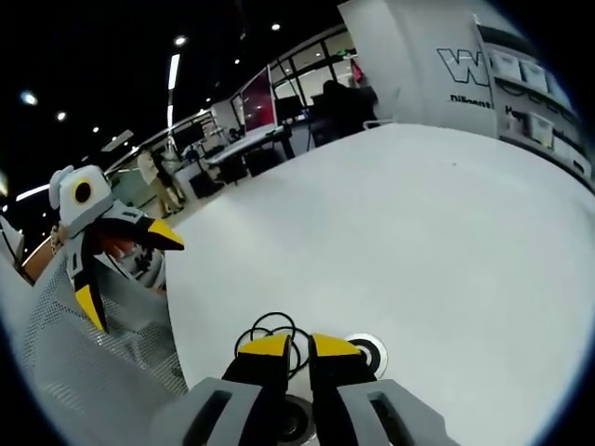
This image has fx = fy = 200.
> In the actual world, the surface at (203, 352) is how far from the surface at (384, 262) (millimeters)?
210 mm.
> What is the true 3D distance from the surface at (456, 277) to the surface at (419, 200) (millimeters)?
148 mm.
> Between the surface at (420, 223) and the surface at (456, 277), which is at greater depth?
The surface at (420, 223).
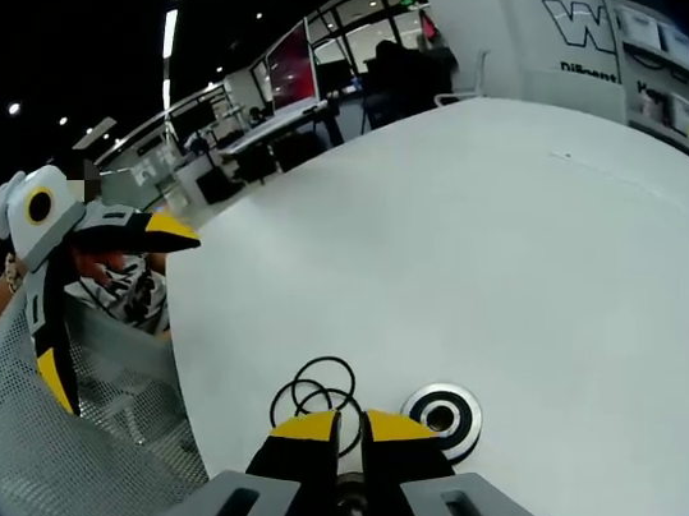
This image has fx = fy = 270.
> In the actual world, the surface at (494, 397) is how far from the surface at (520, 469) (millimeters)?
47 mm.
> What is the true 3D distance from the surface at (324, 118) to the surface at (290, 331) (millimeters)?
630 mm.
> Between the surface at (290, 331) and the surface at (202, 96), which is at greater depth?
The surface at (202, 96).
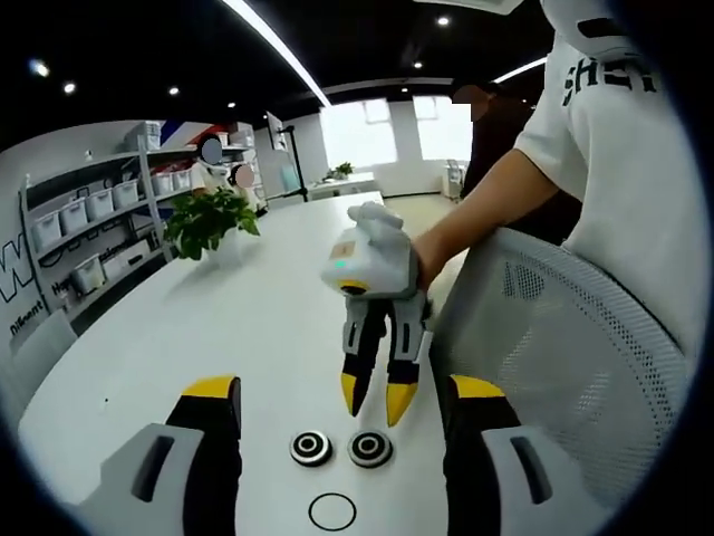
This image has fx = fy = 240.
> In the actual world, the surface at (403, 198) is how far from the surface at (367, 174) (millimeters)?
1278 mm.
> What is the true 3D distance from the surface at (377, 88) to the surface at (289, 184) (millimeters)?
4303 mm.
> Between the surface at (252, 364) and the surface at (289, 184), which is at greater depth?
The surface at (289, 184).
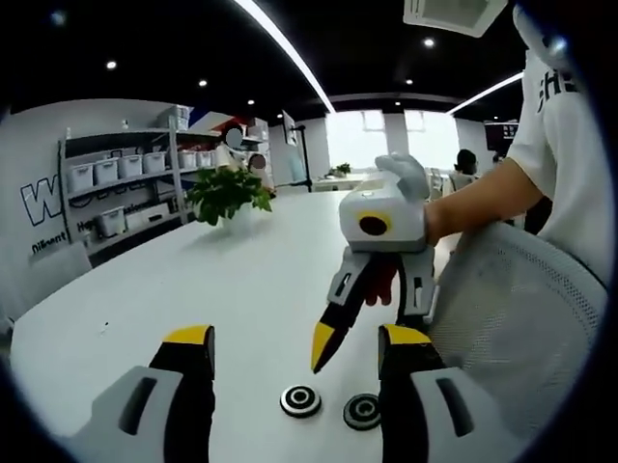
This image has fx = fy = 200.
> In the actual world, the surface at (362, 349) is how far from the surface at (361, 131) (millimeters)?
5781 mm.
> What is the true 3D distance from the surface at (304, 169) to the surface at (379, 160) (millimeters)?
2131 mm.
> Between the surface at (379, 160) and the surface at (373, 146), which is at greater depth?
The surface at (373, 146).
